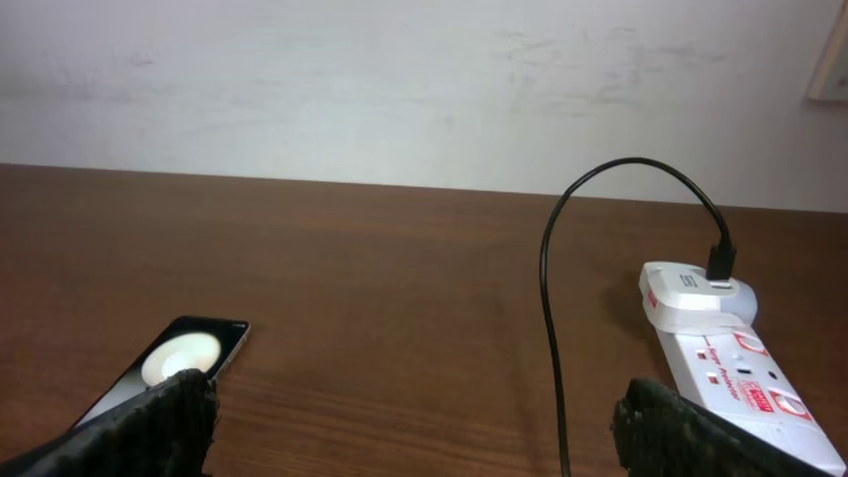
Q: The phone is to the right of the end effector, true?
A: Nope.
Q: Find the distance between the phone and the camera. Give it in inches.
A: 13.6 inches.
